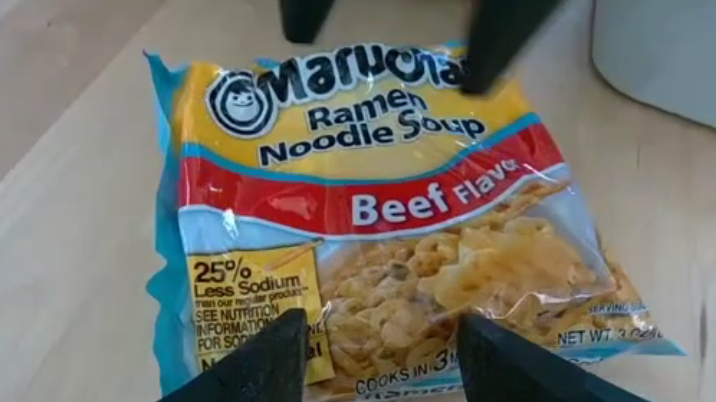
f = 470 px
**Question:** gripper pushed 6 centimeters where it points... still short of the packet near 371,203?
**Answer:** No

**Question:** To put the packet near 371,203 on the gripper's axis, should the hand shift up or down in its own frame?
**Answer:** Up

